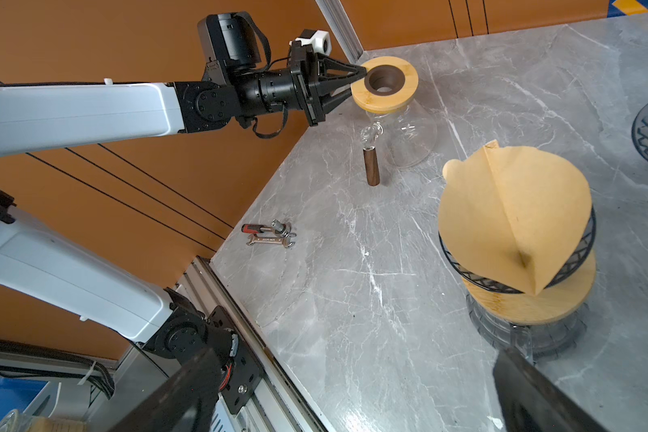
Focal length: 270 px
How far is the tan paper coffee filter located at (516, 211) beyond where the jaws currently end, along the gripper axis? (in cm) 12.8 cm.
How far are the tips of the gripper jaws from the wooden disc located at (540, 308)? (in cm) 17.5 cm.
Does the tan paper coffee filter located at (516, 211) appear on the left or right relative to the tool tip? Right.
